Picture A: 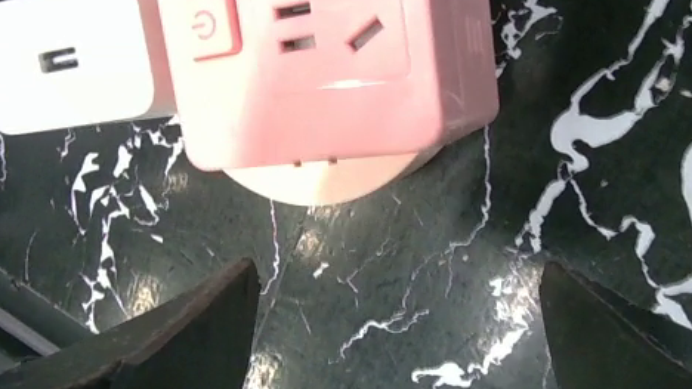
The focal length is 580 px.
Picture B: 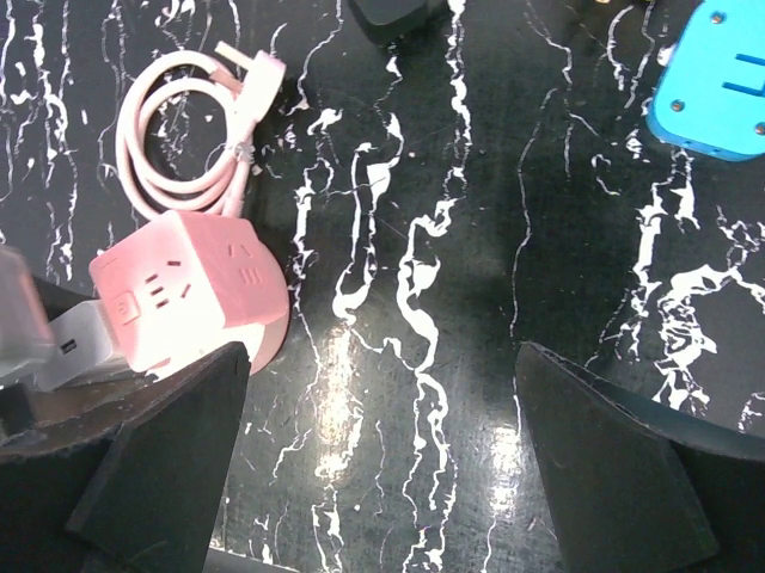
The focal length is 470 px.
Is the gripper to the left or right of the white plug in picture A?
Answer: Right
